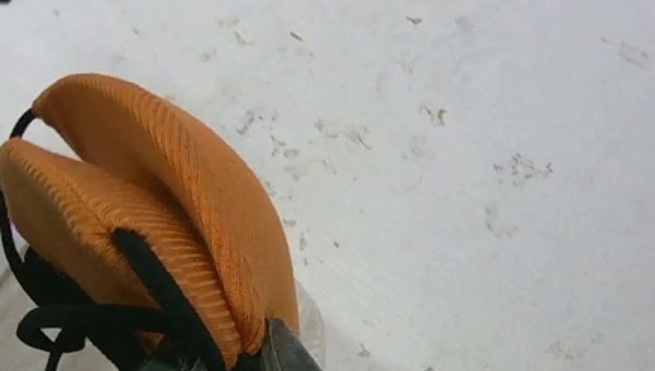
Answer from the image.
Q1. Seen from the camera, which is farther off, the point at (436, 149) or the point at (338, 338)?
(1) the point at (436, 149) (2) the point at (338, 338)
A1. (1) the point at (436, 149)

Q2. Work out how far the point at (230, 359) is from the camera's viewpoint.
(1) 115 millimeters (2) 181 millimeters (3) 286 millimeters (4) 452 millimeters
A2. (1) 115 millimeters

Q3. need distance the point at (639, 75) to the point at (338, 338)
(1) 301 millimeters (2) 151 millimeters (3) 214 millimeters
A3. (1) 301 millimeters

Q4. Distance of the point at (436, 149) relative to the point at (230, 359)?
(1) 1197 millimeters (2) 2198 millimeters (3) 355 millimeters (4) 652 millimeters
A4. (3) 355 millimeters

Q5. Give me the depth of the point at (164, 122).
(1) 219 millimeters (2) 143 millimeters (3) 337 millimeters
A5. (2) 143 millimeters

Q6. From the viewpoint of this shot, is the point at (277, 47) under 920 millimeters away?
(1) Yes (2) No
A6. (1) Yes

